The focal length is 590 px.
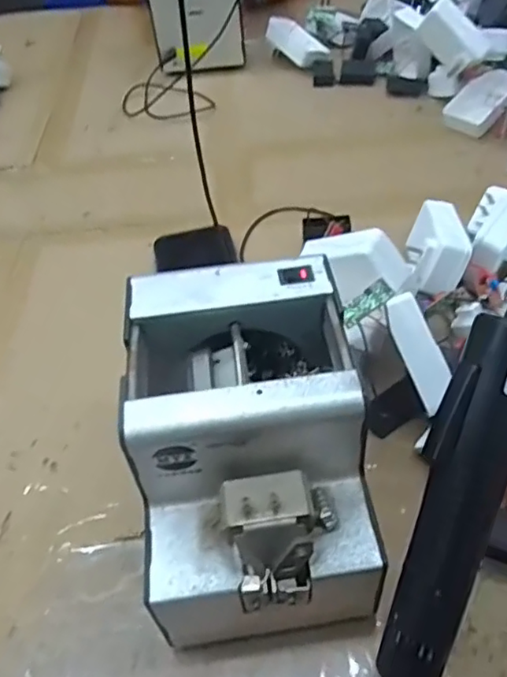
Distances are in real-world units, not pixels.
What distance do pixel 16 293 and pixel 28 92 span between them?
1.404ft

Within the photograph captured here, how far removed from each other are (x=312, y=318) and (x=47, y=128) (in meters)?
0.592

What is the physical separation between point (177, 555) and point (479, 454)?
164mm

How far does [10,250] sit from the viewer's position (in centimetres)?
63.4

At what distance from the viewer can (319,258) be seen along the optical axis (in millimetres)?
370

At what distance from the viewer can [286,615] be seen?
356mm

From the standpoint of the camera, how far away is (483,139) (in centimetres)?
71.5

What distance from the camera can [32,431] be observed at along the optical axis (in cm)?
47.2

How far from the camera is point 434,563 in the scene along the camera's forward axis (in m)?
0.295

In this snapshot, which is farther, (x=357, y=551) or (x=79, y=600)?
(x=79, y=600)

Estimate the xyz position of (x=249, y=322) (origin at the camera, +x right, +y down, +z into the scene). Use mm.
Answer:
(-2, -10, 361)

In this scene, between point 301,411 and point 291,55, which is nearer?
point 301,411

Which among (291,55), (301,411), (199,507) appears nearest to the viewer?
(301,411)

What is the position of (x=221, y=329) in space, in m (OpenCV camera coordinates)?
(-0.019, -0.005, 0.360)

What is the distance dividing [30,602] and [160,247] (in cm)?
34.5

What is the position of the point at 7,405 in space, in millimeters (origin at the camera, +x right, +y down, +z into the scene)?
(-199, 54, 491)

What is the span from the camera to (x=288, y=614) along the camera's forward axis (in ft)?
1.168

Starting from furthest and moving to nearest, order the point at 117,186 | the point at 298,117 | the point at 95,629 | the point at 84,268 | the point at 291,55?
the point at 291,55 > the point at 298,117 > the point at 117,186 > the point at 84,268 > the point at 95,629

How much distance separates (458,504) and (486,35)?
2.087 ft

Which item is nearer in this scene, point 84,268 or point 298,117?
point 84,268

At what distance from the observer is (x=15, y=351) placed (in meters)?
0.536

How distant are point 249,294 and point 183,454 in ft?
0.338

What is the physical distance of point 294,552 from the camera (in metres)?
0.300
